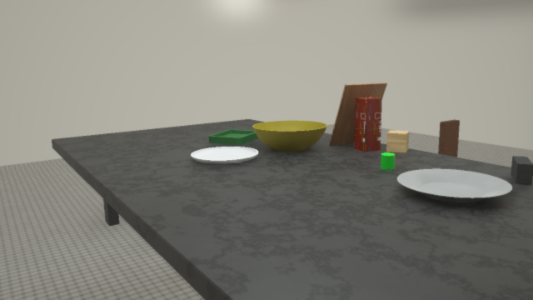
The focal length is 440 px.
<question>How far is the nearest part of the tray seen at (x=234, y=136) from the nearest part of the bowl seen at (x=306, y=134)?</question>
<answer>6 cm.</answer>
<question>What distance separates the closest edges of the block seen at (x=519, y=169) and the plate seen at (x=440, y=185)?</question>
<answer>5 cm.</answer>
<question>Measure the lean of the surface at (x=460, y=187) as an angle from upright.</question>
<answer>89 degrees.</answer>
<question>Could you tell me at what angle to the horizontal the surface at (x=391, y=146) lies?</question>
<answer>90 degrees.</answer>
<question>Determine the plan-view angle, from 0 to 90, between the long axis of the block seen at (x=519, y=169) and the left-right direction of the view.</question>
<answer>68 degrees.</answer>
